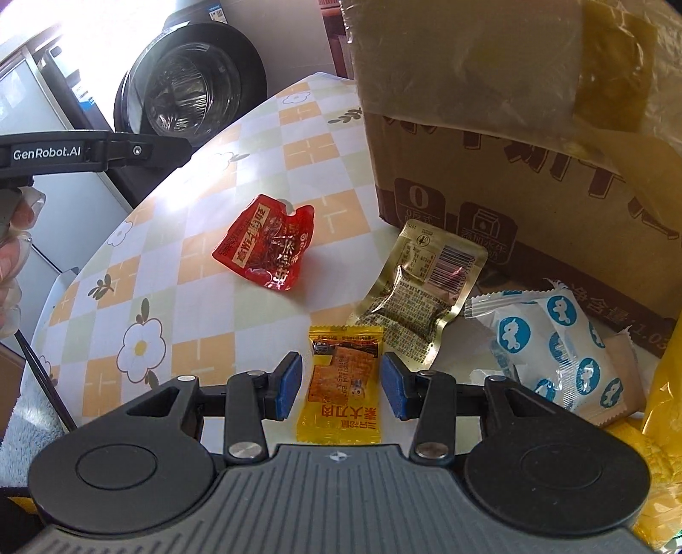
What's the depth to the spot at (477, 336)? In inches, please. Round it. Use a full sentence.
Measured from the camera, the spot at (477, 336) is 7 inches away.
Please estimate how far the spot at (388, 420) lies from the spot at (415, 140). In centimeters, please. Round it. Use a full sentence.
As the crow flies, the spot at (388, 420) to the spot at (415, 140) is 14 centimeters.
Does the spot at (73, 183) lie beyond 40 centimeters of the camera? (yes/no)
yes
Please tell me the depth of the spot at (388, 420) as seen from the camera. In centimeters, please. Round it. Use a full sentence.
The z-distance from the camera to the spot at (388, 420) is 14 centimeters.
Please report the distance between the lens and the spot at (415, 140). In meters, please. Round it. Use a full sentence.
Measured from the camera, the spot at (415, 140) is 0.15 meters away.
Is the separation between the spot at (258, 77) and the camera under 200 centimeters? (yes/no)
yes
